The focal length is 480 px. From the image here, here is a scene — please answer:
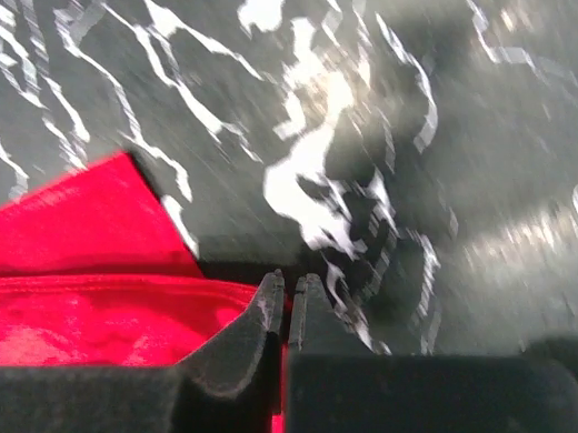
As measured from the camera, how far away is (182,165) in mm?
173

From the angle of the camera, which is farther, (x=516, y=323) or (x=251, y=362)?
(x=516, y=323)

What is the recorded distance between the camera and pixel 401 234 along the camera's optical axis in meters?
0.160

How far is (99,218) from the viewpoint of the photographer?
0.612 ft

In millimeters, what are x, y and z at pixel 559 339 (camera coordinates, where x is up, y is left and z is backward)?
(-42, -92, -156)

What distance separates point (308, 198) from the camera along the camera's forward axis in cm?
16.4

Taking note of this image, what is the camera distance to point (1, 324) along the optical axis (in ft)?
0.695

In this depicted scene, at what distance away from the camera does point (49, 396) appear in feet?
0.108

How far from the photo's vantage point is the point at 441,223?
156mm

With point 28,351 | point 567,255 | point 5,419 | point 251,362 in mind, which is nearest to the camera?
point 5,419

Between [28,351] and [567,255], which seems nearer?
[567,255]

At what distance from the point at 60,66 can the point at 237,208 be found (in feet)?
0.260

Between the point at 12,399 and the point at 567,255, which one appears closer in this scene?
the point at 12,399

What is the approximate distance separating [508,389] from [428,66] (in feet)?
0.423

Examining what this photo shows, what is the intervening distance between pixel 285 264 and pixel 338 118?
0.181 ft

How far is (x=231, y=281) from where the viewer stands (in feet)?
0.593

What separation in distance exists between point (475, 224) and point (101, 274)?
14.2 cm

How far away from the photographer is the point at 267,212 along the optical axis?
0.557 feet

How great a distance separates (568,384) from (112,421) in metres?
0.031

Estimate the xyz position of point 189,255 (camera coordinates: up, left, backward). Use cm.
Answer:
(-1.5, 3.7, -18.2)

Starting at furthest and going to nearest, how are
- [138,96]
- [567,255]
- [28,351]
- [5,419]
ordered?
[28,351] → [138,96] → [567,255] → [5,419]

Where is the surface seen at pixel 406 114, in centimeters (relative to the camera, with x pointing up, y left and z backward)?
(3.2, -3.7, -14.9)

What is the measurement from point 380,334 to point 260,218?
0.198 feet
